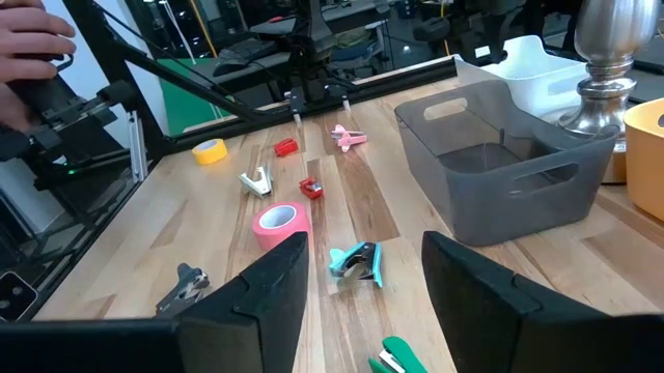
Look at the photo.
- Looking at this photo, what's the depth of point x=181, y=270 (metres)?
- I'd estimate 0.321 m.
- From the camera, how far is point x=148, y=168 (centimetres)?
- I'd say 69.2 cm.
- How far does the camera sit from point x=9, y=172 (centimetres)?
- I'd say 67.2 cm.
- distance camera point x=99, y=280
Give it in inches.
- I'd estimate 15.5 in.
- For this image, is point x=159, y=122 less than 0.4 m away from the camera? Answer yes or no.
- no
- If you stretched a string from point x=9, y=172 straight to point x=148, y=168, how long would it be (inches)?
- They're about 10.7 in apart.
